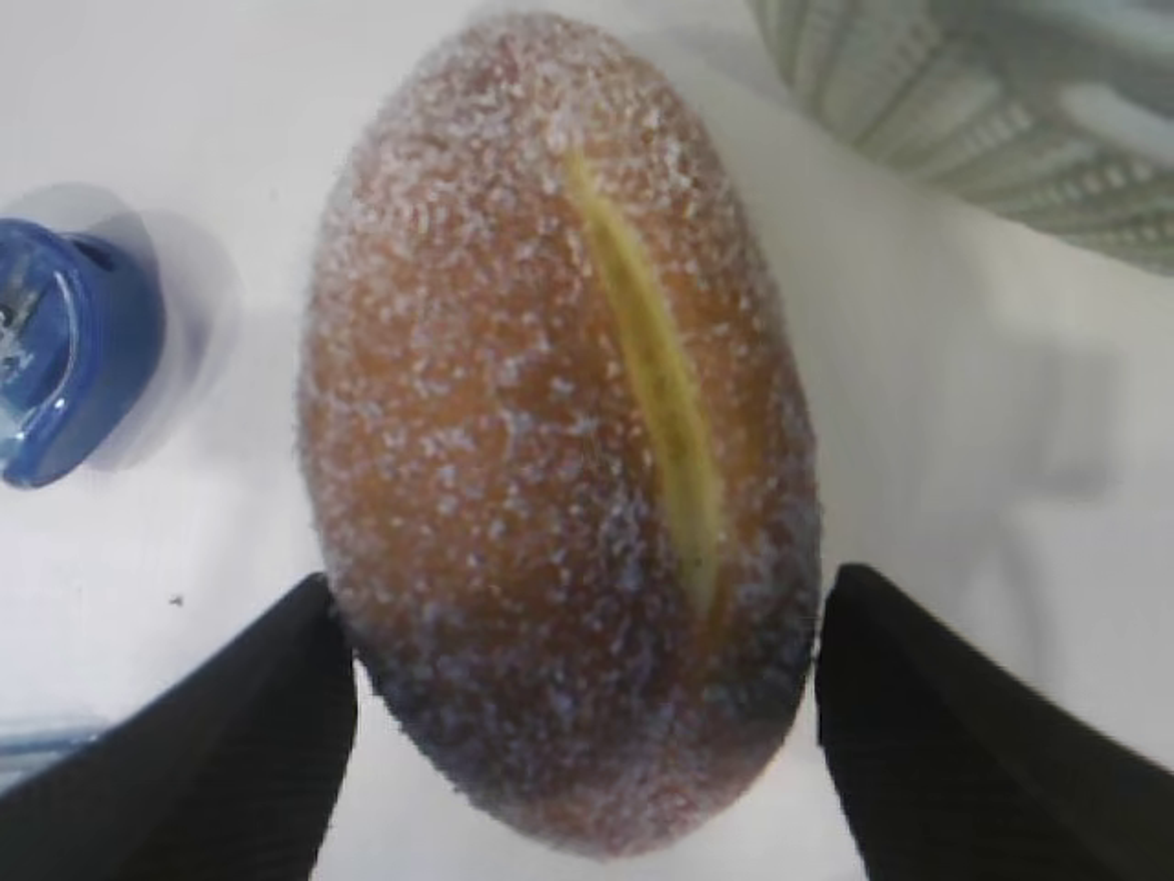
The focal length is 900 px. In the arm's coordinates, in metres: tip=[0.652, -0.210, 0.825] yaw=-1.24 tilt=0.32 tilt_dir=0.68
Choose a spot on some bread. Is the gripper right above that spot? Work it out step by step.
Bread: pixel (553, 423)
Going straight down, the gripper lands at: (581, 593)
Offset right in the image ≈ 0.000 m
Offset up in the image ≈ 0.028 m
Image right, in the arm's axes = (cos(yaw), sin(yaw)) = (cos(-1.24), sin(-1.24)) = (0.325, -0.946)
Image up, in the arm's axes = (-sin(yaw), cos(yaw)) = (0.946, 0.325)
Move = offset right × image right + offset up × image up = 0.000 × (0.325, -0.946) + 0.028 × (0.946, 0.325) = (0.026, 0.009) m
Target = tip + move = (0.652, -0.210) + (0.026, 0.009) = (0.678, -0.201) m
Length of the move = √(0.026² + 0.009²) = 0.028 m
Lined up (within 0.02 m)? 0.028 ≥ 0.02, so no
